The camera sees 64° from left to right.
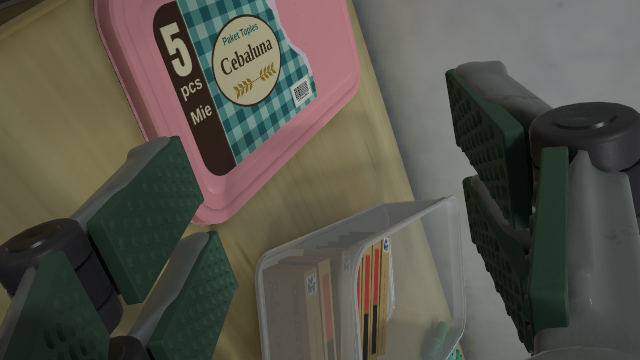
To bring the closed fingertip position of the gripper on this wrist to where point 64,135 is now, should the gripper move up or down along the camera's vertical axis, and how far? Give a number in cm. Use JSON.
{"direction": "up", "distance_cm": 2.9}

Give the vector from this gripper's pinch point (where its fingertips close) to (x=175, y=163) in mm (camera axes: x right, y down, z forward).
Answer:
(-39, -13, 2)

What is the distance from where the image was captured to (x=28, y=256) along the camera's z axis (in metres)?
0.087

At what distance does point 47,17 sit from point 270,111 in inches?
6.18

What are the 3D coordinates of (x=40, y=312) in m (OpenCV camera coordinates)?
(-0.039, 0.018, 0.071)

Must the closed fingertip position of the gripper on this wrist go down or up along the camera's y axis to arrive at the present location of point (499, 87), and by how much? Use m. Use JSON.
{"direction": "up", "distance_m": 0.027}

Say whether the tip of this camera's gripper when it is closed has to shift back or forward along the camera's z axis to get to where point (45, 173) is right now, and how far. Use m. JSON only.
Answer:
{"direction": "forward", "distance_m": 0.096}

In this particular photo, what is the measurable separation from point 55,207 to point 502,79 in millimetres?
200

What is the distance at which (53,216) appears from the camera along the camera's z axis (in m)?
0.227

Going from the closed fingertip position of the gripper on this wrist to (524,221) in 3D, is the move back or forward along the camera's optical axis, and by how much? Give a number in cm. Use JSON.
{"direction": "back", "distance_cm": 3.7}

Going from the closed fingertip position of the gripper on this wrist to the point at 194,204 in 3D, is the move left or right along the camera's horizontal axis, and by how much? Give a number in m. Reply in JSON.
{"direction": "left", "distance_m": 0.036}

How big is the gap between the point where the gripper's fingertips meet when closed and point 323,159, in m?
0.320

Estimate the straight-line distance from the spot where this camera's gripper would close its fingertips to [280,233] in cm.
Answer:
26.0

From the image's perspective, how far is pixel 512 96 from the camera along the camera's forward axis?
0.317 ft

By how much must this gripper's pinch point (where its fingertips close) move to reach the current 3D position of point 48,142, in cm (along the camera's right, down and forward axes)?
(-12.2, -2.5, 9.8)

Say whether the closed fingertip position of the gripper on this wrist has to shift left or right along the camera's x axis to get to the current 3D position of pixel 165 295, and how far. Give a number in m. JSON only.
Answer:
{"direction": "left", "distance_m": 0.039}

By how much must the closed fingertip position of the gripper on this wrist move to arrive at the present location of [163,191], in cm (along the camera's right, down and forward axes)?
(-4.0, -0.6, -0.7)

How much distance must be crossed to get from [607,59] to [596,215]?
1.588 ft

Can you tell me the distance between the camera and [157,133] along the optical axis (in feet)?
0.883

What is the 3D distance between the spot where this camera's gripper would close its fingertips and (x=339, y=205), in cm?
34.4
